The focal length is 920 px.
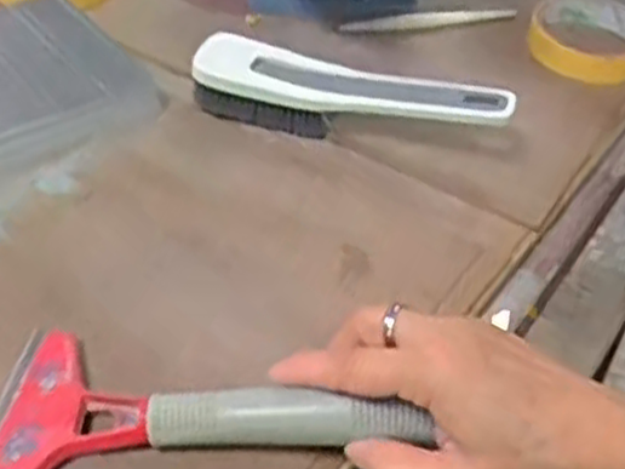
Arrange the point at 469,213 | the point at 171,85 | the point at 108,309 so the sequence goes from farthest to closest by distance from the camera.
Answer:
the point at 171,85, the point at 469,213, the point at 108,309

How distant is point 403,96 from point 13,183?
235 mm

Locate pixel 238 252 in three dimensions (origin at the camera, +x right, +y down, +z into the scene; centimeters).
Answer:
(-4.0, 1.0, 49.8)

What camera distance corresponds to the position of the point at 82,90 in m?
0.574

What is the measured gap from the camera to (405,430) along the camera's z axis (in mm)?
379

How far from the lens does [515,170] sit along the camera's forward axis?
56.4 cm

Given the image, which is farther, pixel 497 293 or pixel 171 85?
pixel 171 85

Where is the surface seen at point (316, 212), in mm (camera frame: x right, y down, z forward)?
(2, -13, 525)

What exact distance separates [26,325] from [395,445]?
20.2cm

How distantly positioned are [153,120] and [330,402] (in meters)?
0.259

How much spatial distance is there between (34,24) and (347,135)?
0.222 meters

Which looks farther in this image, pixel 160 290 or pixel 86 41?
pixel 86 41

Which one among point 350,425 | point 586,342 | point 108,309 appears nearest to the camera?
point 350,425

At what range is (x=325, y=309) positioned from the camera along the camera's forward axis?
1.538 ft

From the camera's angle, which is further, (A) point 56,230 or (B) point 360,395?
(A) point 56,230

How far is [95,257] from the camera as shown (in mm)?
495

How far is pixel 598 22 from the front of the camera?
698mm

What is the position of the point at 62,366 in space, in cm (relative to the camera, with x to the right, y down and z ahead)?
(-11.4, 6.0, 41.7)

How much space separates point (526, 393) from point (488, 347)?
0.077ft

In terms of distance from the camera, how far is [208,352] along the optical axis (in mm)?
449

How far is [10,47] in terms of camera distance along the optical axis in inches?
23.16

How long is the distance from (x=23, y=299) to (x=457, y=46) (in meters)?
0.369

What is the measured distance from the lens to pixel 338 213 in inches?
20.64
